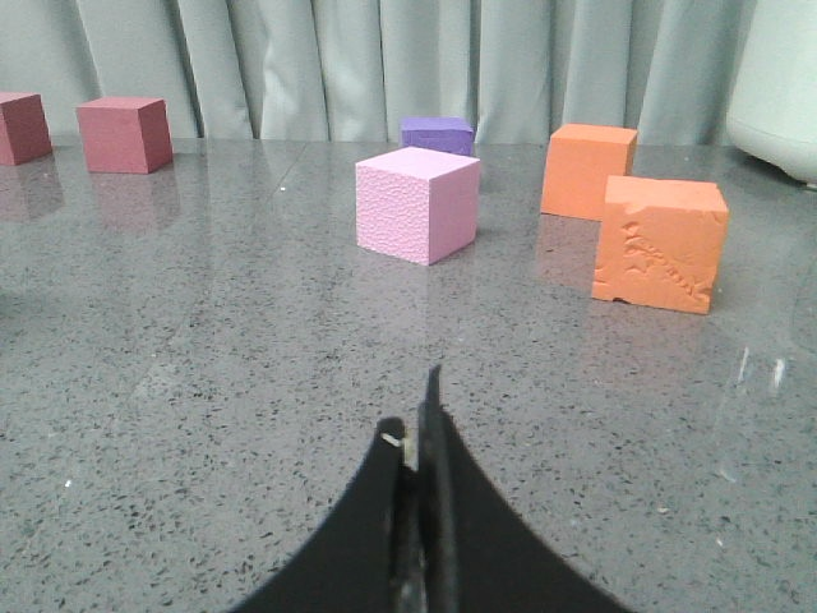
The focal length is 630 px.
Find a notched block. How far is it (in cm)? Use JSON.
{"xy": [661, 235], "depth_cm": 34.3}
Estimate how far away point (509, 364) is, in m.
0.305
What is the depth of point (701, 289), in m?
0.348
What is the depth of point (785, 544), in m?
0.207
